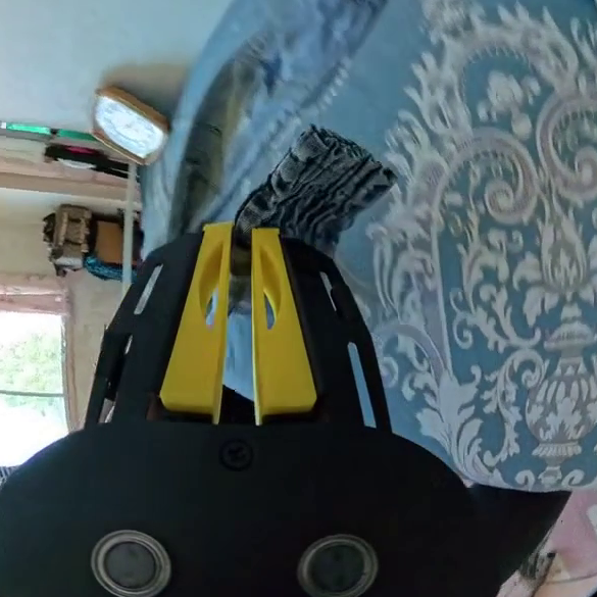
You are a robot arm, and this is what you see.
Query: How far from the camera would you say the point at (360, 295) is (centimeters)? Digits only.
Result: 35.2
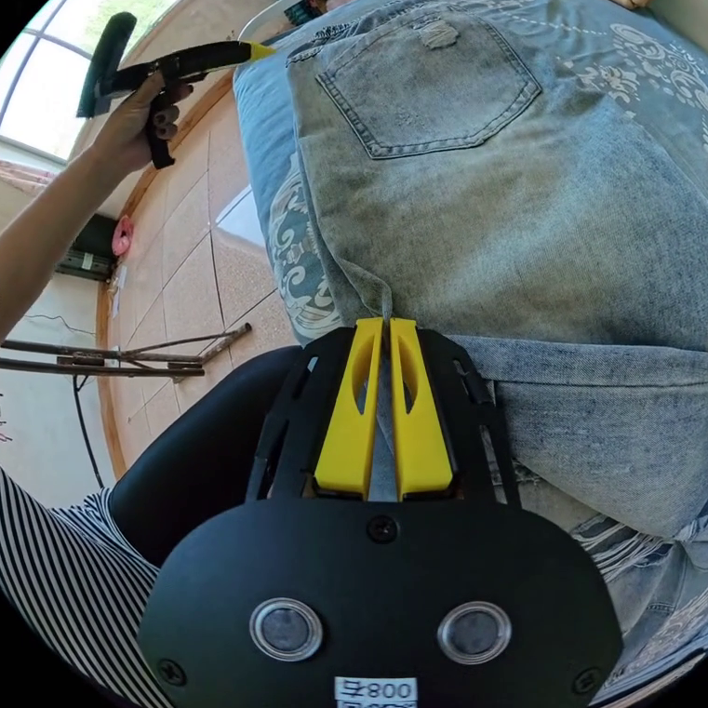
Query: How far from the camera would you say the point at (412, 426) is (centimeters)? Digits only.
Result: 7.5
